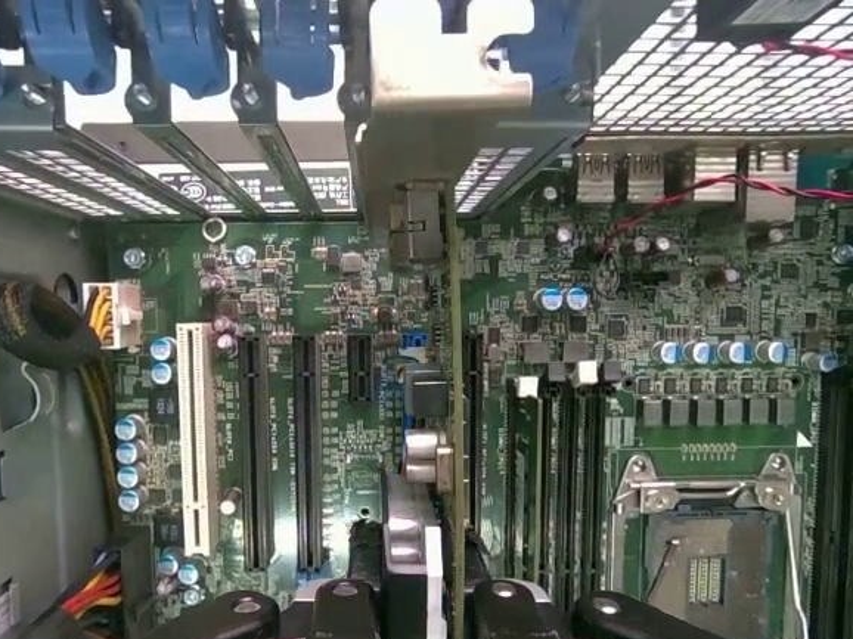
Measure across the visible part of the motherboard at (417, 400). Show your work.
True size ~ 27.4 cm
Edge pixels: (117, 378), (819, 430)
Size in pixels = sqrt((819 - 117)**2 + (430 - 378)**2) = 704 px
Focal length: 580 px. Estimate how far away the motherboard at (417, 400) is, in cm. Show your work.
Distance from the camera = focal length * true size / size in pixels = 580 * 27.4 / 704 = 22.6 cm
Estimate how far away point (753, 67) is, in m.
0.131
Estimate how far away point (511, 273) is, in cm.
22.0
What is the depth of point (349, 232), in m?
0.218
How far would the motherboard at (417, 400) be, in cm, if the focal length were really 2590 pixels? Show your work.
Distance from the camera = focal length * true size / size in pixels = 2590 * 27.4 / 704 = 100.8 cm
